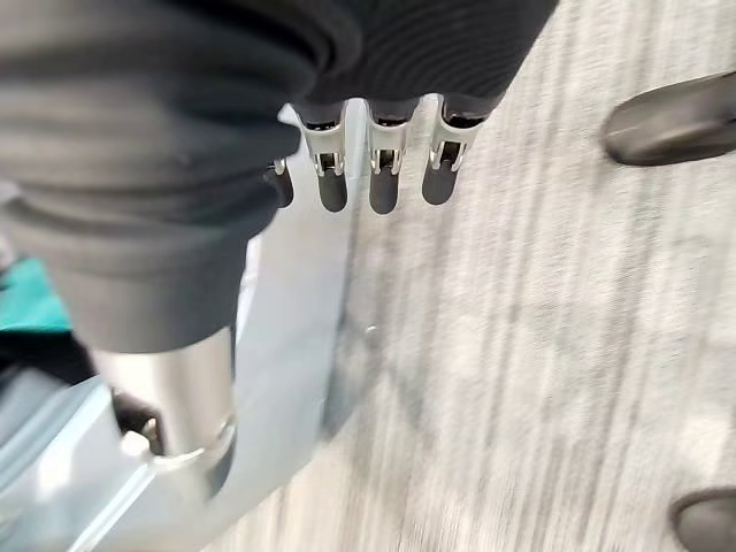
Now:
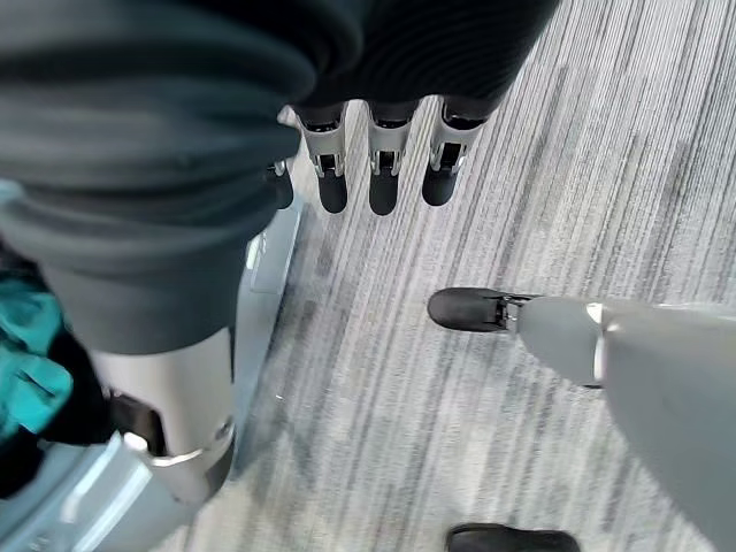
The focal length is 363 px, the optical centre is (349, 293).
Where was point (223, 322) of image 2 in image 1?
on the gripper
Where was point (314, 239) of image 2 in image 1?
hidden
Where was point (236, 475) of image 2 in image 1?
[329, 434]
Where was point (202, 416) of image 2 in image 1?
on the gripper
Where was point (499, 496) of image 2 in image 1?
out of view
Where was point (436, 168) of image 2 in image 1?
on the gripper
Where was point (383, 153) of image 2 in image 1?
on the gripper
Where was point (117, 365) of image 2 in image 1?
on the gripper
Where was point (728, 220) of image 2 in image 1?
out of view
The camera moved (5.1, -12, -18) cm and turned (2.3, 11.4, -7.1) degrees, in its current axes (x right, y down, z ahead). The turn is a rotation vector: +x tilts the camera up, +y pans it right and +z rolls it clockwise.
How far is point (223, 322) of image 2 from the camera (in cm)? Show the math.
In image 1: it moves with the camera, so can't triangulate
Estimated depth ≈ 7.6 cm
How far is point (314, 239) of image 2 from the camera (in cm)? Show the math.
In image 1: hidden, so can't triangulate
Estimated depth ≈ 61.4 cm
